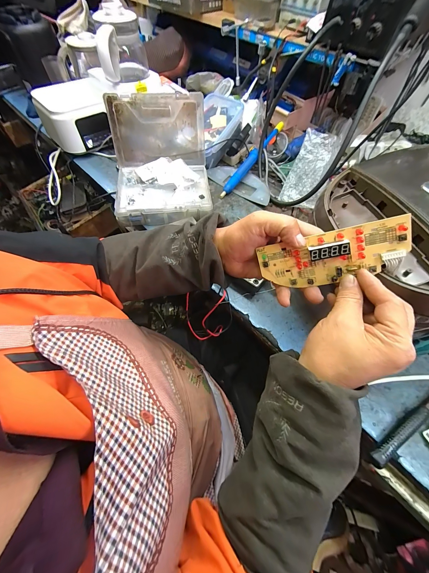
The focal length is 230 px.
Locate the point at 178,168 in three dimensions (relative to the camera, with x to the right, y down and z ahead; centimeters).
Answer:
(-9.3, -31.2, 57.5)

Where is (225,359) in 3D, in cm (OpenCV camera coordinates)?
(2.5, 16.9, 55.1)

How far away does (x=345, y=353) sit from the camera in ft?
0.717

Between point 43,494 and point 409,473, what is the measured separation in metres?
0.468

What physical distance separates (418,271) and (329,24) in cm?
61.1

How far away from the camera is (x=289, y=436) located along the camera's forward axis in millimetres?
228

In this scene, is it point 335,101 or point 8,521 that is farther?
point 335,101

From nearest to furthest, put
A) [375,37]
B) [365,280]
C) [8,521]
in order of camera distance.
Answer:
[8,521], [365,280], [375,37]

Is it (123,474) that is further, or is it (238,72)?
(238,72)

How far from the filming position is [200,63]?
903 mm

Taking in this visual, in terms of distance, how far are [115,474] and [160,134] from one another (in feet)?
2.262

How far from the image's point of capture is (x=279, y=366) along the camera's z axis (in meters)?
0.258

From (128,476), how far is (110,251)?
280mm

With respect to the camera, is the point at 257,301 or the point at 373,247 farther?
the point at 257,301

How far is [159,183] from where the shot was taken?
566mm

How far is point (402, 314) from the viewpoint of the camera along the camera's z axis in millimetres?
216

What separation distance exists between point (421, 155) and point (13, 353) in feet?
1.897

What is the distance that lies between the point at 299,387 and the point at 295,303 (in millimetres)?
276

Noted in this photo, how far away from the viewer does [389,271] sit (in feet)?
0.850

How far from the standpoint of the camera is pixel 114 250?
34.9 centimetres

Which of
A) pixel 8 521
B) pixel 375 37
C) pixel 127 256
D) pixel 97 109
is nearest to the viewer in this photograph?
pixel 8 521

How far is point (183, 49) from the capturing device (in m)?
0.786

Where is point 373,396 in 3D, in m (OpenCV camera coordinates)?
(0.268, 0.184, 0.402)
